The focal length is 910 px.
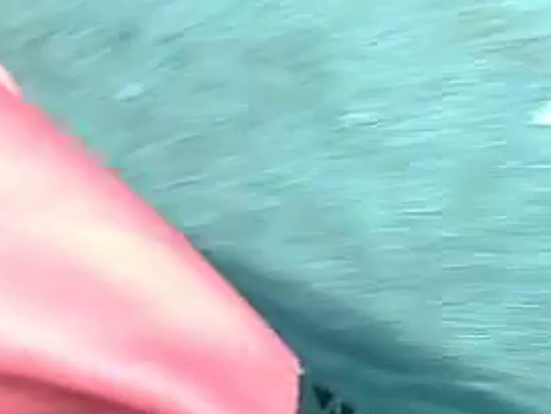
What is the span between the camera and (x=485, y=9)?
189 mm

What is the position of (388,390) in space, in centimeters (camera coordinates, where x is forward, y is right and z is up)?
(20.3, 2.5, -4.1)

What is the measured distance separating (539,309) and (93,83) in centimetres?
10.7

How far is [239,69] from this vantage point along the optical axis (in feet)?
0.63

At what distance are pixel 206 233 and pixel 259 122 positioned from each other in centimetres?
2.6

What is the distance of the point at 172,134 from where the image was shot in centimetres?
19.6

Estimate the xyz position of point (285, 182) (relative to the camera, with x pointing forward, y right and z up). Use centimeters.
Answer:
(19.6, 0.2, 0.5)

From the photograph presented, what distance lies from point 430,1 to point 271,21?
0.108 ft

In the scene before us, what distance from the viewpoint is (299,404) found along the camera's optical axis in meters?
0.13

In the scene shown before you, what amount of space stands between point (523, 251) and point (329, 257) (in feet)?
0.14

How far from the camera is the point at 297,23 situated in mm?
191

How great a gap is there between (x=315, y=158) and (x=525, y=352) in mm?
63

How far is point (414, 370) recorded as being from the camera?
7.95 inches

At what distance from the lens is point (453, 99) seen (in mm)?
192

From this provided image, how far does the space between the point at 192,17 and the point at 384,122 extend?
0.148 ft

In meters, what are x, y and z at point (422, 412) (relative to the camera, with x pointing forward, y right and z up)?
(0.203, 0.033, -0.046)

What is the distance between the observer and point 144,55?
193mm

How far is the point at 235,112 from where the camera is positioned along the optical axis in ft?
0.64
